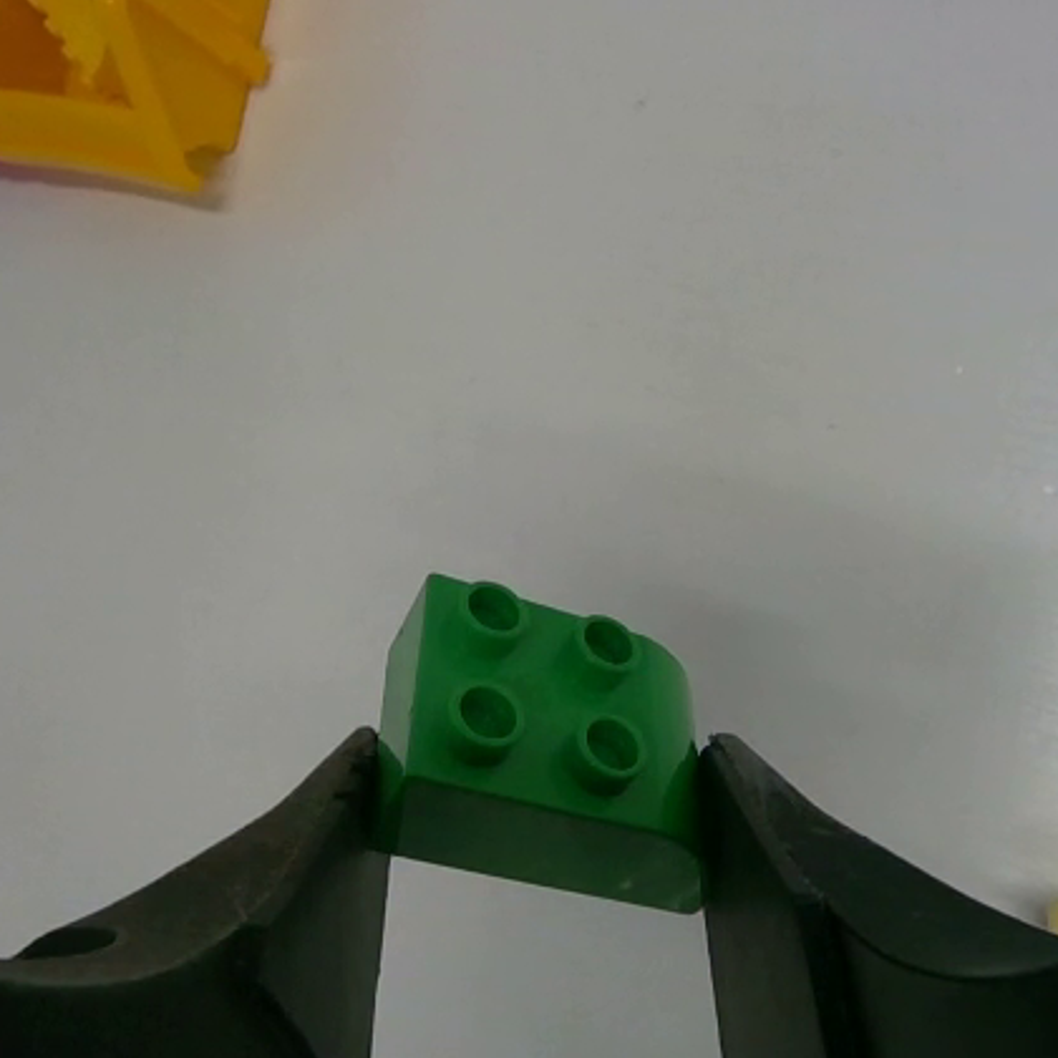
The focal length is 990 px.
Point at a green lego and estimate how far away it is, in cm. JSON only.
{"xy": [537, 756], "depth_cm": 12.2}
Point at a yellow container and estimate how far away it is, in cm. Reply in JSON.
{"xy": [6, 84], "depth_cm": 39.9}
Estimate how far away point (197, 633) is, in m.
0.390
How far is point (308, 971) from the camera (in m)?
0.088
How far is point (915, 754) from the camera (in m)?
0.282
